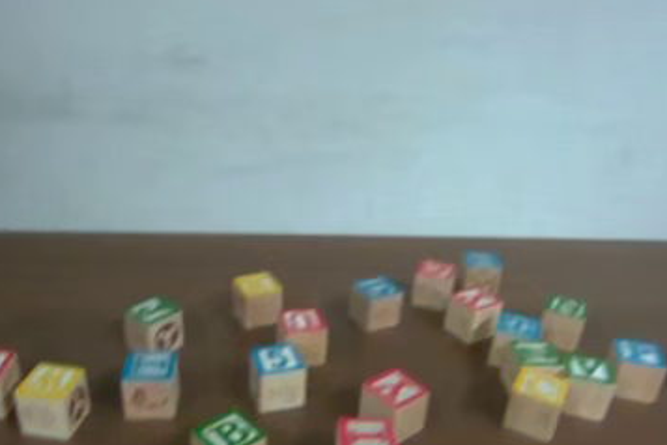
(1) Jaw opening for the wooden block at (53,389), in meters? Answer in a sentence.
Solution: The breadth of the wooden block at (53,389) is about 0.045 m.
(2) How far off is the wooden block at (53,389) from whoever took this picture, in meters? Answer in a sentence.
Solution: The camera depth at the wooden block at (53,389) is 0.350 m.
